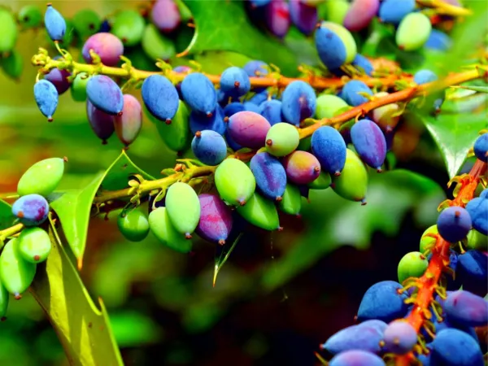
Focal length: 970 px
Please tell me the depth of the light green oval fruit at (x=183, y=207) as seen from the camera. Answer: 0.208m.
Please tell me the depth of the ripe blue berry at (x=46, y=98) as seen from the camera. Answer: 0.222m.
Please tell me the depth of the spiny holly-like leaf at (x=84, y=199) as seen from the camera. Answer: 0.213m.
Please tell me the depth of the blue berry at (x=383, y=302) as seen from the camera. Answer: 0.193m.
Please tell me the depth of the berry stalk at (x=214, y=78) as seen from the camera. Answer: 0.243m.
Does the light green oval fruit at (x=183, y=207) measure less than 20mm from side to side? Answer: Yes.
